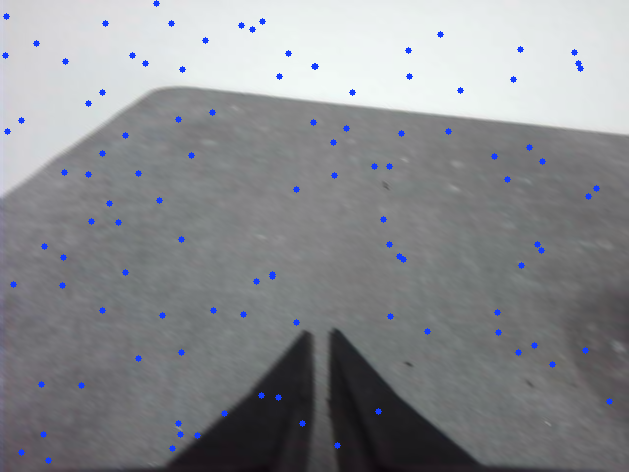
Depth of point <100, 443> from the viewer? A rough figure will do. 220mm
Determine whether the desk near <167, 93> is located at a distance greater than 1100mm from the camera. No
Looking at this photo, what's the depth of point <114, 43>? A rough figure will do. 678mm
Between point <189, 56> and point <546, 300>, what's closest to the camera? Point <546, 300>
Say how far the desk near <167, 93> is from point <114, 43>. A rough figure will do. 102mm
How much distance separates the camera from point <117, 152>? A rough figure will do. 504mm
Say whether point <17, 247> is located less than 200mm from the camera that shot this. No
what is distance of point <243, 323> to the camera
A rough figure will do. 296mm
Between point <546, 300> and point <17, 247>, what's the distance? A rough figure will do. 409mm
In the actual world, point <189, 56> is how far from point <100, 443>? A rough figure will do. 611mm
